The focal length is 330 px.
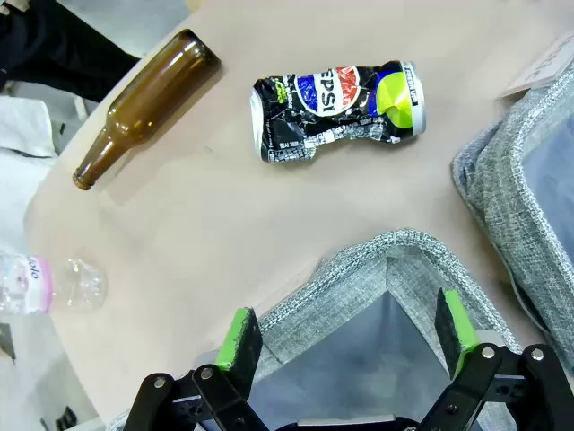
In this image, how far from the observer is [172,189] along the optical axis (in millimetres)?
294

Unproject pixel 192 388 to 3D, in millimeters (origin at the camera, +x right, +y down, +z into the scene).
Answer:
(-30, 54, 92)

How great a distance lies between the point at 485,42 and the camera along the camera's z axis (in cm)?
22.2

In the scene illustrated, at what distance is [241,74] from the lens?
286 millimetres

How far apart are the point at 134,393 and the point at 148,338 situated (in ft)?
0.242

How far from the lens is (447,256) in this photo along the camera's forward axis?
0.144m

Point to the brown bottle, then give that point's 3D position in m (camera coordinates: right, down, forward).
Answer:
(144, 102), at (-0.130, -0.107, 0.265)

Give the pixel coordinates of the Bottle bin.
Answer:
(395, 247)

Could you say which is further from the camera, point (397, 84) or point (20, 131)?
point (20, 131)

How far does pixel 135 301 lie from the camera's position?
296mm

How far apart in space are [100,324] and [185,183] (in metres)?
0.190

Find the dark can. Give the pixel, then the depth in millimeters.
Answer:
[336,109], 217 millimeters

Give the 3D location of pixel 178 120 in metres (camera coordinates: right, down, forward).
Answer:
(-0.108, -0.099, 0.301)

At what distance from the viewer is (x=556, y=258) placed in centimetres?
11.4

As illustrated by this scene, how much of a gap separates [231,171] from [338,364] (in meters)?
0.182

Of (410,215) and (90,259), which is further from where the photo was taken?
(90,259)

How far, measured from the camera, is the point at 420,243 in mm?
151

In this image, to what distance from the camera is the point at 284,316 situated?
0.536ft

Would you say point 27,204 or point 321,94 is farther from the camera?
point 27,204

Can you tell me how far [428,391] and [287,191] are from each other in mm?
195
